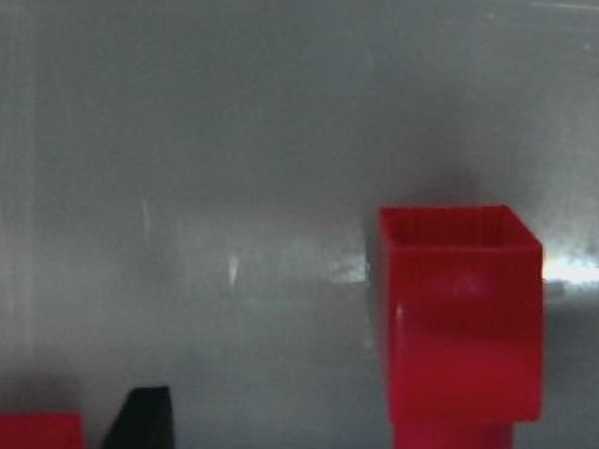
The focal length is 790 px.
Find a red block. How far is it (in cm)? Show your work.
Location: (463, 303)
Endpoints: (384, 351), (541, 347)
Span in pixels = sqrt((541 - 384)^2 + (351 - 347)^2) = 157 px
True span: about 3.1 cm
Depth = focal length * true span / span in pixels = 790 * 3.1 / 157 = 15.6 cm
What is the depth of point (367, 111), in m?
0.187
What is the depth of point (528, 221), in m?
0.193
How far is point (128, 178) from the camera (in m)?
0.186
